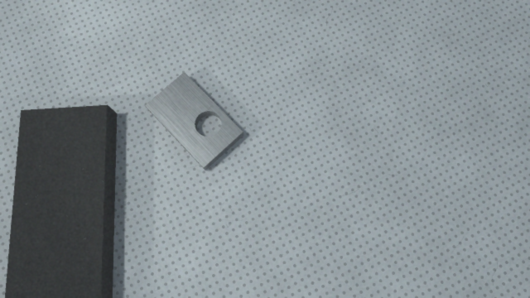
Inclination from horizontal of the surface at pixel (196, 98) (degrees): 0
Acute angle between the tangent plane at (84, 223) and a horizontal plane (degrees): 0
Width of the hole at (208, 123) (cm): 3.2
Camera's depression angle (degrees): 76
